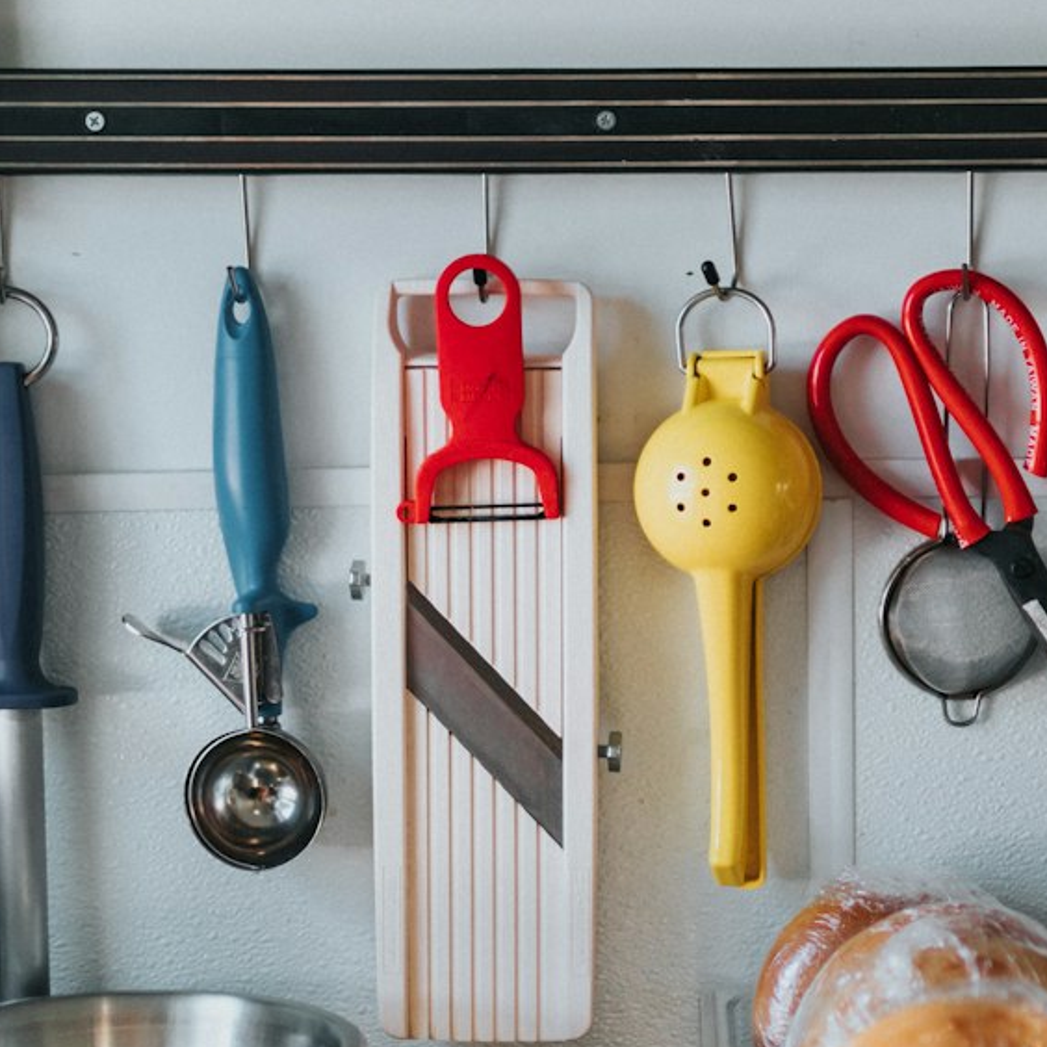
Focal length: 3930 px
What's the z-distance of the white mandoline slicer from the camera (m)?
1.73 m
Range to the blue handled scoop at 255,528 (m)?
1.70 m
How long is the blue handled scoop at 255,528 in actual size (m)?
0.27 m
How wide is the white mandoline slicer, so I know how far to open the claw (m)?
0.10 m
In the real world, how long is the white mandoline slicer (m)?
0.34 m
